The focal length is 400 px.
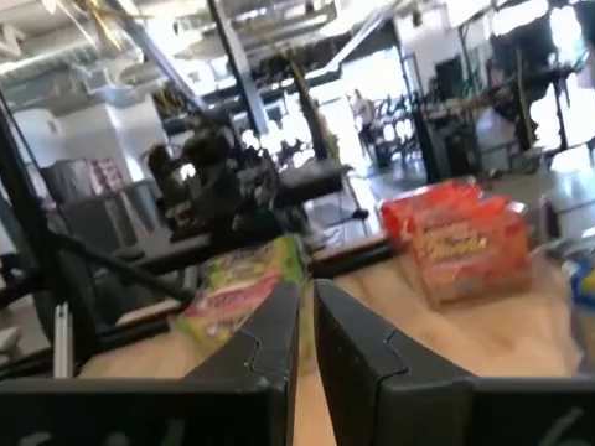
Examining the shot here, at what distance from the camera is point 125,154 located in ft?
13.24

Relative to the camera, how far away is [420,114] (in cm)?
433.4

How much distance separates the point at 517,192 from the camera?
3.42 metres

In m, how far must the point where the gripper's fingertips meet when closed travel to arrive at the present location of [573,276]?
0.31

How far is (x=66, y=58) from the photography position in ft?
12.46

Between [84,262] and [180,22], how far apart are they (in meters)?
3.17

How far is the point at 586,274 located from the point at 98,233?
192.4 centimetres

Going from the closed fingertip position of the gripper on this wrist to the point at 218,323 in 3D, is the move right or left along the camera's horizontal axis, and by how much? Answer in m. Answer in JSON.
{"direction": "left", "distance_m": 0.092}

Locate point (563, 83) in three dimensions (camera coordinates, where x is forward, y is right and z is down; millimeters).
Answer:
(3819, 2434, -1279)

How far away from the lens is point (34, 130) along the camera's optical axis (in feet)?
12.54

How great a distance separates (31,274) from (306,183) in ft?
2.18

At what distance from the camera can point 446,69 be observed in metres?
4.17

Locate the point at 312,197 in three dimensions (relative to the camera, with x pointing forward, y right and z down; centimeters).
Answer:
(108.4, 4.0, -6.8)

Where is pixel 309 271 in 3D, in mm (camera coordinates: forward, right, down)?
(736, 20, 90)

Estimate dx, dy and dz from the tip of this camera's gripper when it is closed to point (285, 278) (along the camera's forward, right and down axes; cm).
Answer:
(48.3, -2.1, 6.2)

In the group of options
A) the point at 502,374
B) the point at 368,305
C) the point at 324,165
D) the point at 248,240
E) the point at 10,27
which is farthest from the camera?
the point at 10,27

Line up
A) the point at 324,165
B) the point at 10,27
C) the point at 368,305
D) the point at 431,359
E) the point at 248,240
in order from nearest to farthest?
the point at 431,359 < the point at 368,305 < the point at 248,240 < the point at 324,165 < the point at 10,27

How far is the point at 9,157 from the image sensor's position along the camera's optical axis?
603 mm

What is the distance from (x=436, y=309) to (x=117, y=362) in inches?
19.77

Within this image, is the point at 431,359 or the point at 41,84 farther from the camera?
the point at 41,84

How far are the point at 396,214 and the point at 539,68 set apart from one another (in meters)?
4.11

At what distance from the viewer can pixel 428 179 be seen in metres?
4.42

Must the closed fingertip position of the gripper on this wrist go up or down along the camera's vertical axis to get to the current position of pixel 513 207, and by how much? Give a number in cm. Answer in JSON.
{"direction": "up", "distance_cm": 3.9}

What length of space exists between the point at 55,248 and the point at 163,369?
11.20 inches

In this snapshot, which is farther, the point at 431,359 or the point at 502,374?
the point at 502,374

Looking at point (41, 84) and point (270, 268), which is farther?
point (41, 84)

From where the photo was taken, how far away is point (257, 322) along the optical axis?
0.08 m
